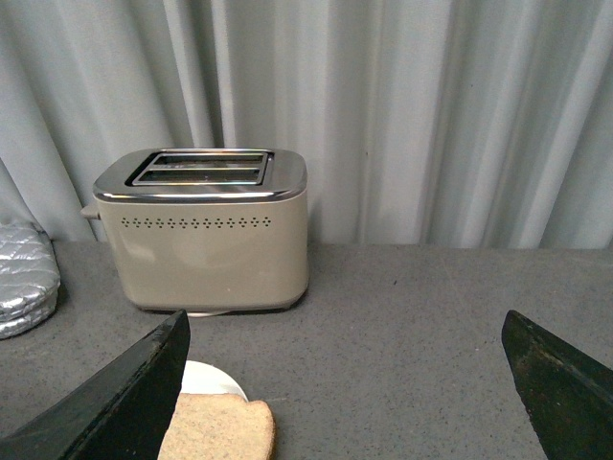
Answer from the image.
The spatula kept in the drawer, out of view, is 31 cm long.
i need the depth for the spot located at (24,277)
Measure in mm.
509

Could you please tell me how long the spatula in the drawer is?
31 cm

If you measured from the camera, would the bread located at (215,426) or the point at (240,341) be closer?
bread located at (215,426)

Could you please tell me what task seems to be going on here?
Making toast, it seems

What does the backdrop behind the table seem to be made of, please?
Pale fabric, like a curtain

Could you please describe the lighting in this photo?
Soft and fairly even

